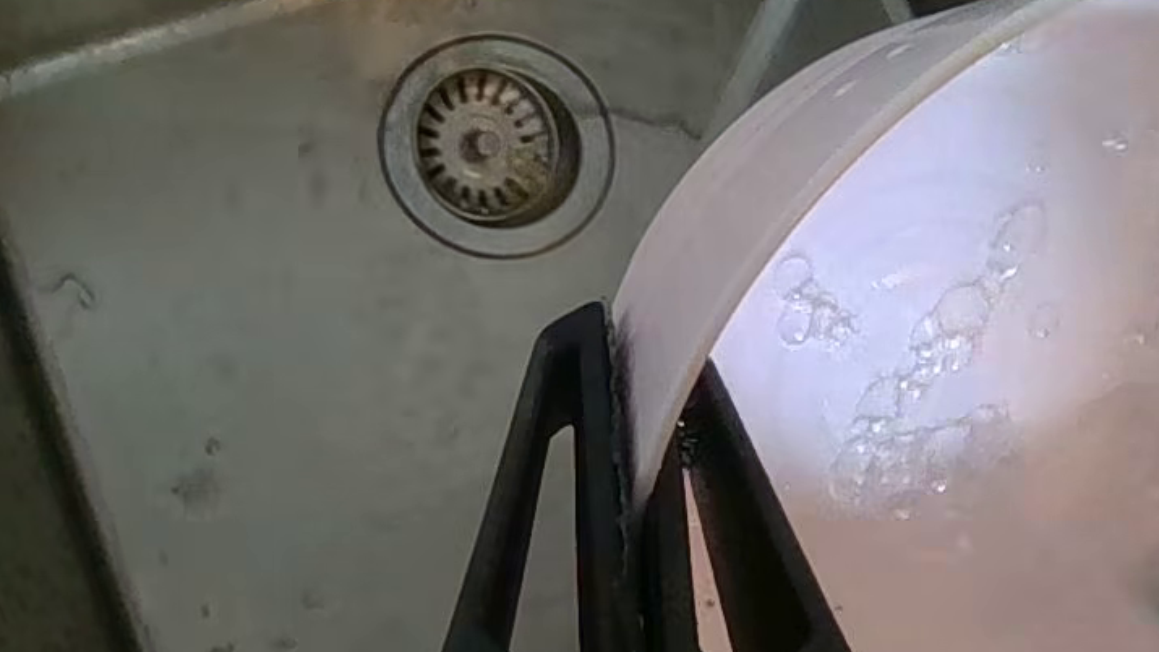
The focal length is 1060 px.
[request] Measure the width of the round strainer drain at pixel (495, 137) from the image. Give it in metres.
[reply] approximately 0.116 m
[request] Depth of the round strainer drain at pixel (495, 137) from the viewer? Give it in metres.
[reply] approximately 0.528 m
